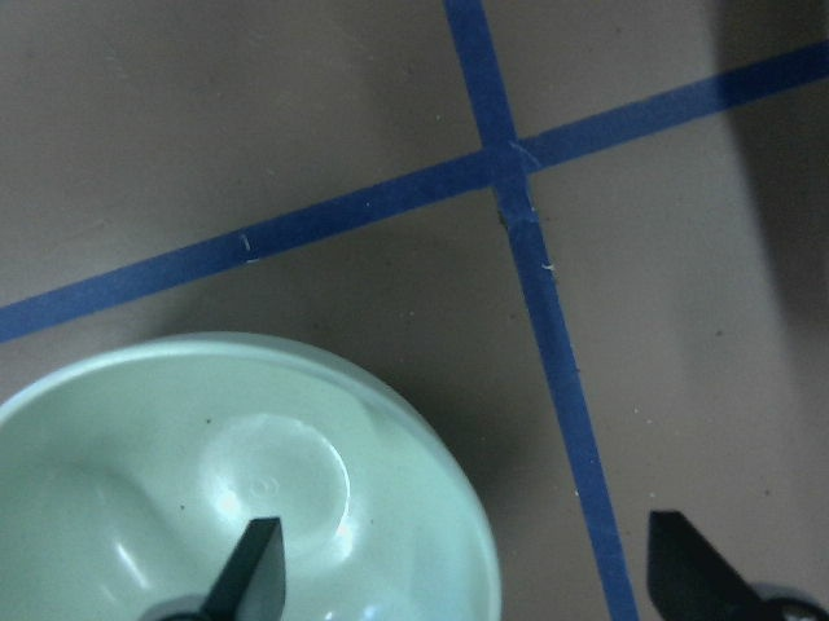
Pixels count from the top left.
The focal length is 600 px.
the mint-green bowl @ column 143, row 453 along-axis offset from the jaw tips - 2.6 centimetres.
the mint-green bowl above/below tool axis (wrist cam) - Up: 1.1 centimetres.
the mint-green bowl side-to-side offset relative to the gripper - Left: 9.6 centimetres.
